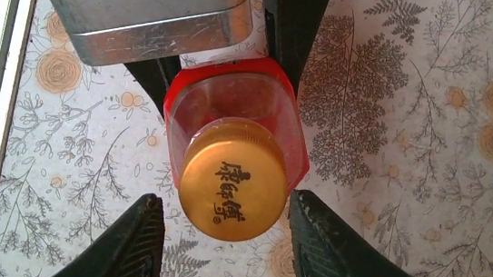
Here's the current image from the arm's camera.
Q1. Up-down offset from the TCP line to the gold-orange cap, per the wrist camera in centimetres? Answer in JSON. Use signs: + is up.
A1. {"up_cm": 0.9}

Q2. From the camera, how far is the gold-orange cap in centimetres? Answer in JSON.
A2. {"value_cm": 9.3}

